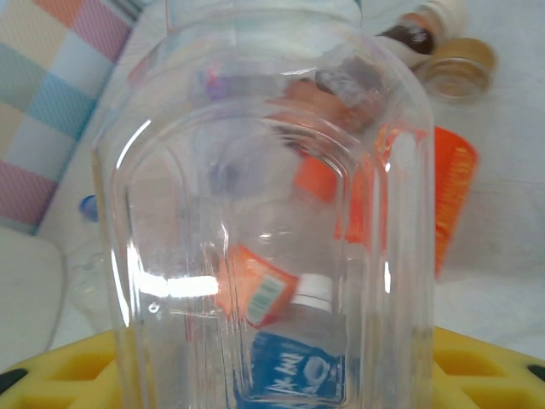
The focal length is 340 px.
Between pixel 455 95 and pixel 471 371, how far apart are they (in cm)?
20.7

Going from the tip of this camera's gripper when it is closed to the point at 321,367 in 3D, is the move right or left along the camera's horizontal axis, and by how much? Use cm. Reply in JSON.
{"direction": "right", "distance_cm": 2.6}

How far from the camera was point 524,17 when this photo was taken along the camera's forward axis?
0.231 m

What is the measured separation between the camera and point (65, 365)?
0.064 meters

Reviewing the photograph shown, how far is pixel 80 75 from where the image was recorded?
2.049ft

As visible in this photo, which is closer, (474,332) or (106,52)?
(474,332)

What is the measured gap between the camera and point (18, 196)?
57.0 cm

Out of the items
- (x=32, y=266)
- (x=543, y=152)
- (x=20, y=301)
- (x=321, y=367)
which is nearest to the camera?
(x=321, y=367)

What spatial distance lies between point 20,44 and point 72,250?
36.7cm

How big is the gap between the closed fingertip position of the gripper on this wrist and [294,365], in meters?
0.096

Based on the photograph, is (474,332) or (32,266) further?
(32,266)

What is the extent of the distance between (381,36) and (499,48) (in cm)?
8.2

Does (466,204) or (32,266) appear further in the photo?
(32,266)

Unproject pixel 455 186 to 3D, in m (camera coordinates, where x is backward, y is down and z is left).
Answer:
(-0.180, -0.011, -0.101)

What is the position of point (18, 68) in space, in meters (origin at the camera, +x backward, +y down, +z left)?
(-0.550, -0.227, 0.415)

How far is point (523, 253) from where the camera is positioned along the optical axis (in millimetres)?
186

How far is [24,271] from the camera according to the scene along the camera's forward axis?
0.404 metres

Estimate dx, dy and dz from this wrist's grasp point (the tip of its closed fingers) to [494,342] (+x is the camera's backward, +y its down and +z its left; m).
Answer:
(-0.086, 0.039, -0.121)

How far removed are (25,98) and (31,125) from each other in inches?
1.77

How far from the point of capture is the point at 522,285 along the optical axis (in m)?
0.181

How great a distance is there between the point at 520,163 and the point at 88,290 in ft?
1.211

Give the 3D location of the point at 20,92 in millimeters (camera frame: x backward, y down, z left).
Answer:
(-555, -190, 416)

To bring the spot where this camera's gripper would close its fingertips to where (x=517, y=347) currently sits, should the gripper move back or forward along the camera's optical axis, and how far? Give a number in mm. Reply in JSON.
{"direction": "forward", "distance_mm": 81}

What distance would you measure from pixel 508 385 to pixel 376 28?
1.037ft

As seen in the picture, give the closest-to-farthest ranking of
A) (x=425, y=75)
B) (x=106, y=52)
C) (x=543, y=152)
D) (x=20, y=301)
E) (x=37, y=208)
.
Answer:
(x=543, y=152)
(x=425, y=75)
(x=20, y=301)
(x=37, y=208)
(x=106, y=52)

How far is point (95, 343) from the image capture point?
0.072 metres

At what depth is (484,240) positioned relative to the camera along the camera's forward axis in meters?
0.198
